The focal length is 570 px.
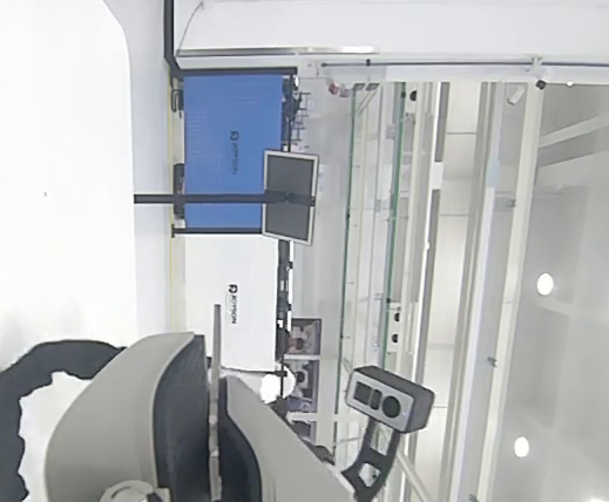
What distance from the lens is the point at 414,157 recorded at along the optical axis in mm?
6051

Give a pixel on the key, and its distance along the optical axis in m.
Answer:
(214,426), 0.116 m

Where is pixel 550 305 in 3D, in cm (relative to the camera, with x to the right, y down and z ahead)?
(222.5, 50.8, 547.2)

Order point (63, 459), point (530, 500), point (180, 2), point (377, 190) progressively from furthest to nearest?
point (377, 190) > point (530, 500) > point (180, 2) > point (63, 459)

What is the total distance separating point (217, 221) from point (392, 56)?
170.5cm

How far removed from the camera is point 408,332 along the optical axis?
640.0 cm

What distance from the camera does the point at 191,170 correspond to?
4593mm

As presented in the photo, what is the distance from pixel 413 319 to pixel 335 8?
3.277 metres

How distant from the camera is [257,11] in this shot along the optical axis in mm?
4414

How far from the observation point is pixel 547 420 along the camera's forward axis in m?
5.342

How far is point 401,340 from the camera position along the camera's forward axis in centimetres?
641.5

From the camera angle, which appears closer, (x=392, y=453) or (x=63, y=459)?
(x=63, y=459)

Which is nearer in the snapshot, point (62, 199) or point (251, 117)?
point (62, 199)

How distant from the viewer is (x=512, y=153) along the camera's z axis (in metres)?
5.470

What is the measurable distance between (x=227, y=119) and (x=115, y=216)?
4018mm

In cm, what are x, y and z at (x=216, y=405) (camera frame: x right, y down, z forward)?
(-1.9, 3.4, 12.0)

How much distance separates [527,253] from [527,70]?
1.868 metres

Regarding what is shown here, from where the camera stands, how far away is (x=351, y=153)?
6172mm
